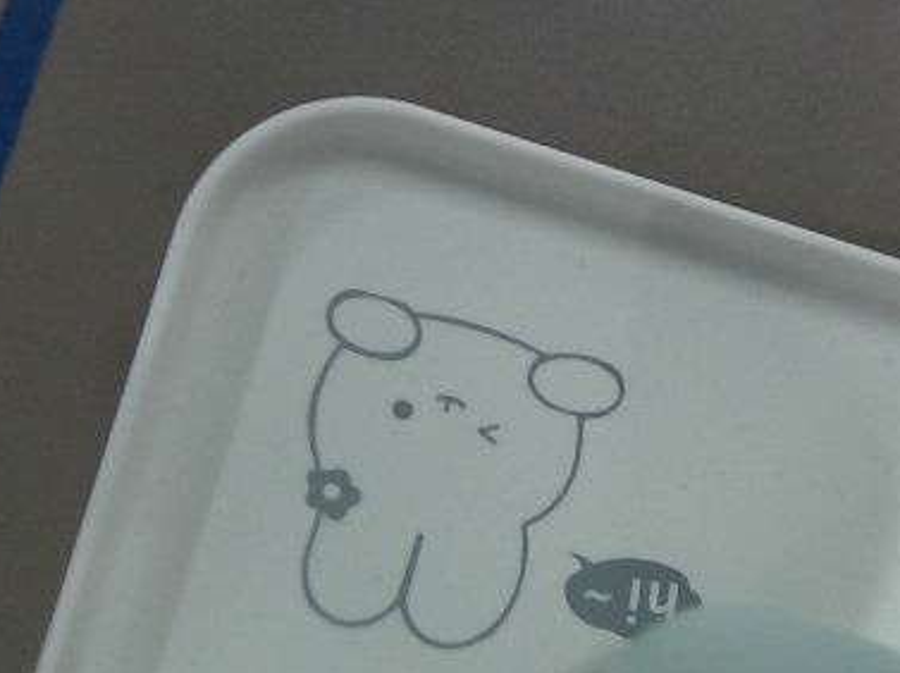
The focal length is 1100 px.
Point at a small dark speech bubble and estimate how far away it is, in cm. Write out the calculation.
Position in the image: (624, 597)
Edge pixels: (563, 589), (694, 606)
Size in the image = sqrt((694 - 563)^2 + (606 - 589)^2) = 132 px
Actual size: about 2.6 cm
Distance = focal length * actual size / size in the image = 1100 * 2.6 / 132 = 21.7 cm
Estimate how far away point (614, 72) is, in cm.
21.5
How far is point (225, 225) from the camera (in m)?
0.201
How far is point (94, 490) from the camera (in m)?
0.198
